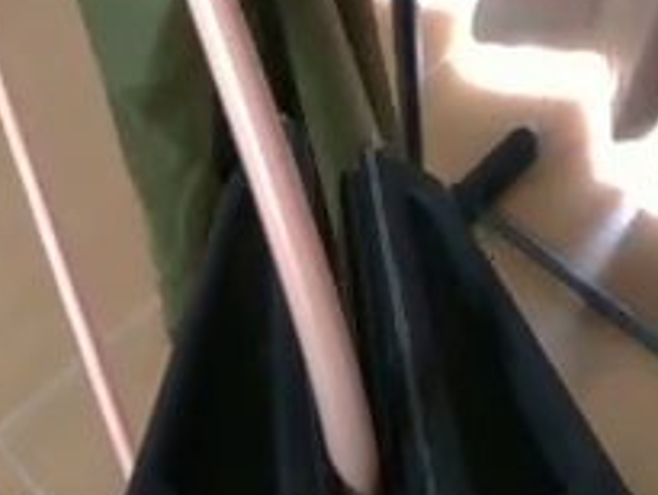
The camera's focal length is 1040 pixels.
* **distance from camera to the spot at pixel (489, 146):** 1.2 meters
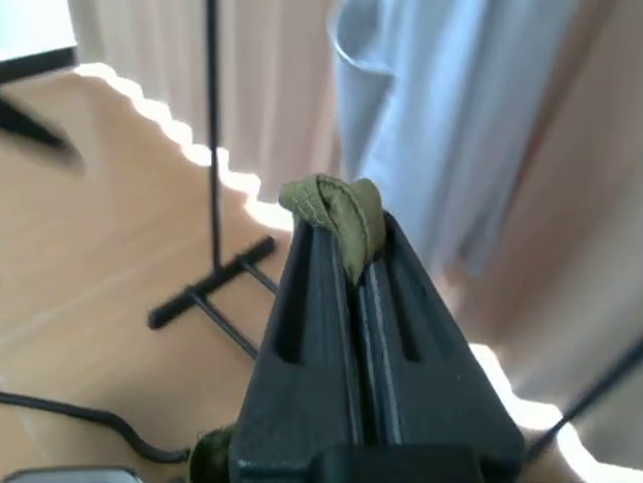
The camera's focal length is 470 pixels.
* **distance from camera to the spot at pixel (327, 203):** 0.1 meters
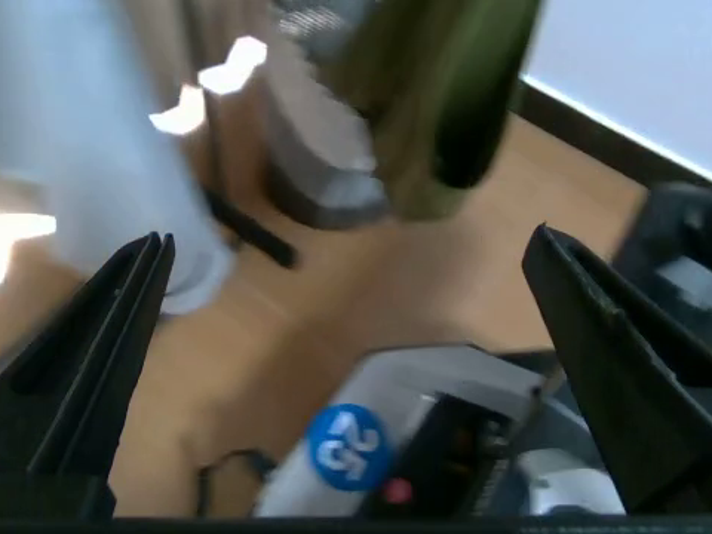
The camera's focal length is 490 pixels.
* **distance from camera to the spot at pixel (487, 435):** 0.7 meters
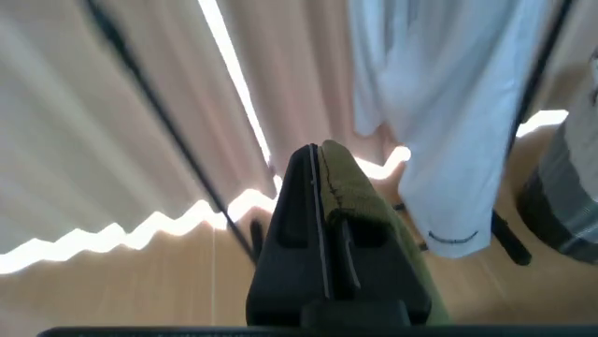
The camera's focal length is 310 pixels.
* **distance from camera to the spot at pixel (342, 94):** 0.9 meters
